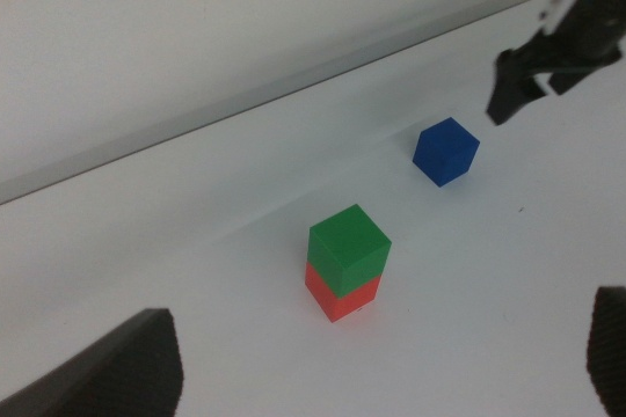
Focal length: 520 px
1. How deep is the green cube @ <349, 242> relative to the fingertips, in the gripper's pointing direction, in millimeters? Leave out the unit.
288
2. In the left-right direction, how far is the green cube @ <349, 242> from the fingers, in millimeters?
left by 13
